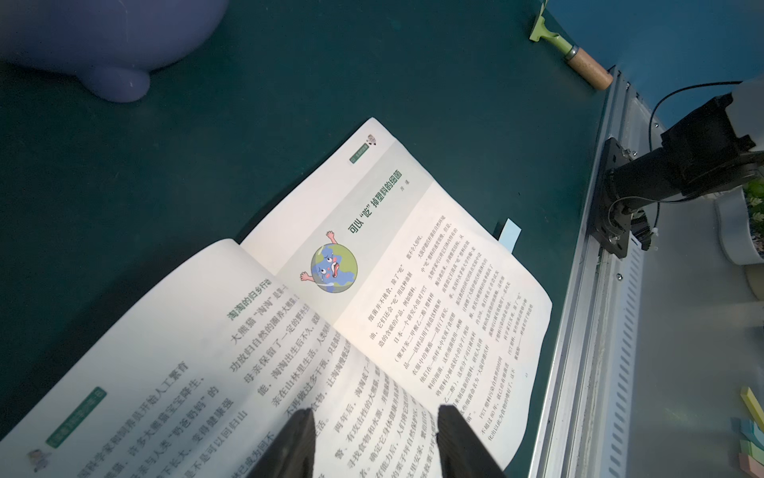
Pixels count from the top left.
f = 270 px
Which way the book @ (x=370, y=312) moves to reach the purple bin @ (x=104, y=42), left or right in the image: left.
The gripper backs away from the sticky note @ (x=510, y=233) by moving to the left.
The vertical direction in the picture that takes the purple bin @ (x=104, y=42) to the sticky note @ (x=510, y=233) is down.
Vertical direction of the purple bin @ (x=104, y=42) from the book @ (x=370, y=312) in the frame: up
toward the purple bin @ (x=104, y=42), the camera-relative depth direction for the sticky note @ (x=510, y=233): closer
